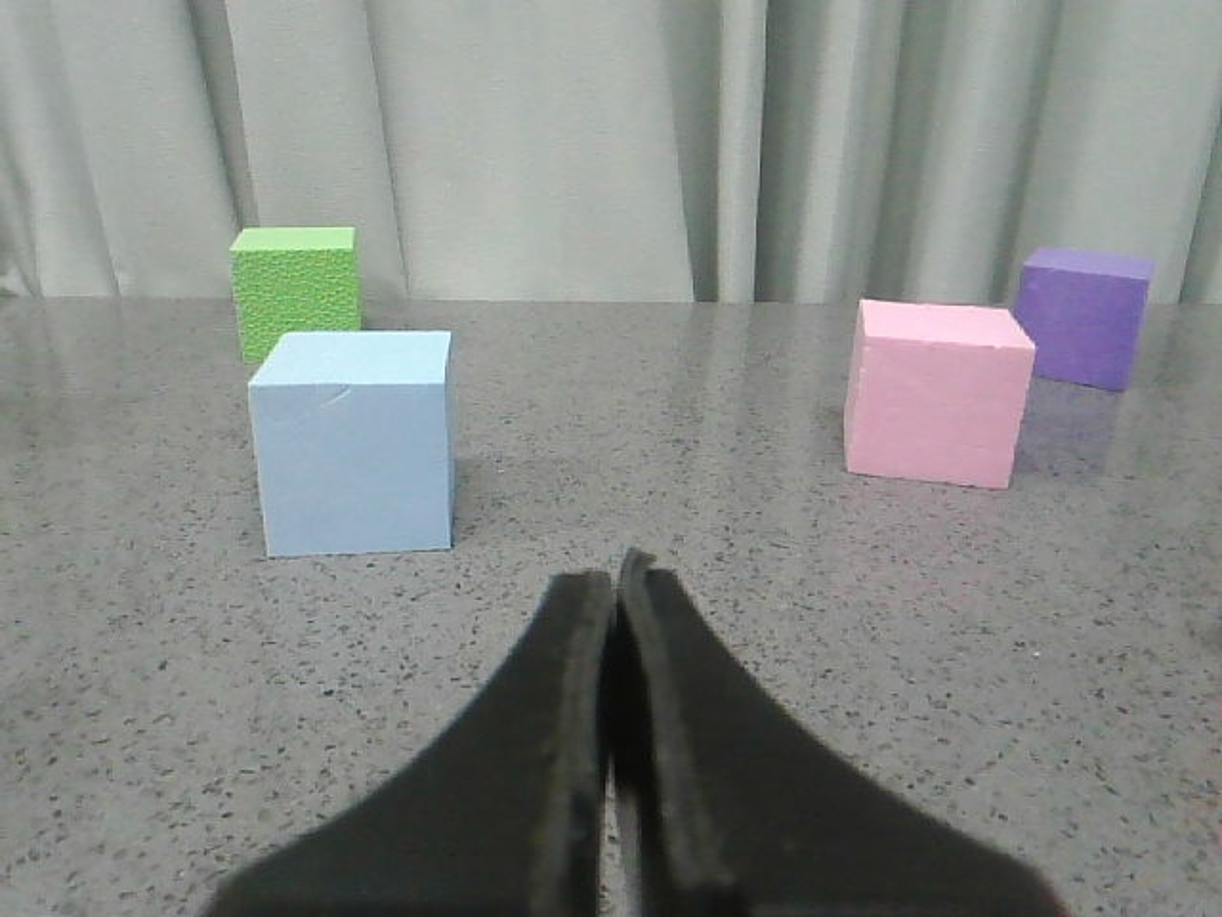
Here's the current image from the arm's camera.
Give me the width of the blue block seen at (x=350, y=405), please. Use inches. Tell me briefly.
Approximately 2.4 inches.

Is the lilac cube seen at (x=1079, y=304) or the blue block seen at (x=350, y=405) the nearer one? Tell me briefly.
The blue block is closer to the camera.

